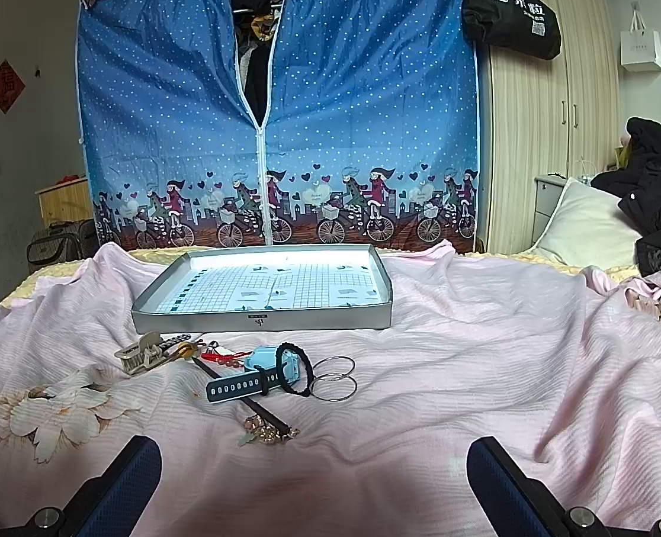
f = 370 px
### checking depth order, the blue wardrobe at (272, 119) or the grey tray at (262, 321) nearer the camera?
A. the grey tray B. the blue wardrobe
A

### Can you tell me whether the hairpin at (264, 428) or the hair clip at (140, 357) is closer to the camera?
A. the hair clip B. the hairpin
B

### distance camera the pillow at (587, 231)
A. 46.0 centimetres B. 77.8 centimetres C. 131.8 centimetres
B

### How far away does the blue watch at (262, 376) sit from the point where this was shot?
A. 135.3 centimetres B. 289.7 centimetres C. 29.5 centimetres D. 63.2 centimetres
C

